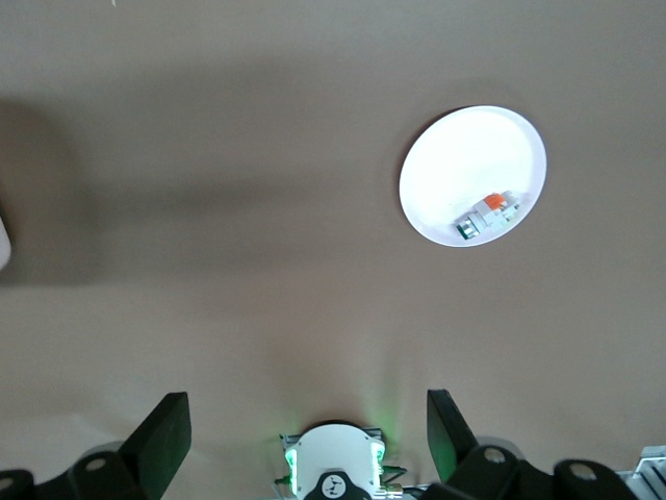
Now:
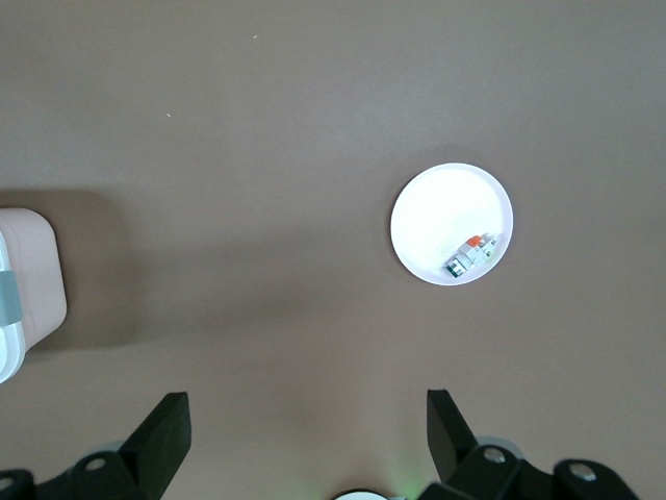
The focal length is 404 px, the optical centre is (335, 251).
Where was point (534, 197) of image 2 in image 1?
[574, 153]
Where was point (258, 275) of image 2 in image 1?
[239, 220]
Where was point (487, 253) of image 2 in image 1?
[507, 218]
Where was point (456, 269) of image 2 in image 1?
[467, 231]
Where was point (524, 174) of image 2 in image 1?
[570, 125]
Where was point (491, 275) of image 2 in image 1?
[504, 239]
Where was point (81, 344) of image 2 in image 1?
[36, 281]
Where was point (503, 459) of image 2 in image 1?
on the gripper
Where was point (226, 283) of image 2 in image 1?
[201, 227]
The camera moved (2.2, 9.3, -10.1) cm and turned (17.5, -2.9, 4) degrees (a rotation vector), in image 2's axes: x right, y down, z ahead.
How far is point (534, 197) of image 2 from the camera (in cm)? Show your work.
In image 1: (574, 153)
Lens distortion: small
Corrected for the turn = (574, 153) rotated by (-17.5, 2.9, -4) degrees = (591, 260)
Shift in y = 260 - 197 = 63 px
Pixels from centre = 260 - 251 = 9 px
Depth = (focal length × move down - pixels from centre × move ahead) / shift = (404 × 9.3 - 9 × (-10.1)) / 63 = (3757.2 - (-90.9)) / 63 = 3848.1 / 63 = 61.1 cm
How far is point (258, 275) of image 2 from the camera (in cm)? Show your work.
In image 1: (239, 220)
Lens distortion: small
Corrected for the turn = (239, 220) rotated by (-17.5, 2.9, -4) degrees = (261, 351)
Shift in y = 351 - 275 = 76 px
Pixels from centre = 351 - 251 = 100 px
Depth = (focal length × move down - pixels from centre × move ahead) / shift = (404 × 9.3 - 100 × (-10.1)) / 76 = (3757.2 - (-1010)) / 76 = 4767.2 / 76 = 62.7 cm
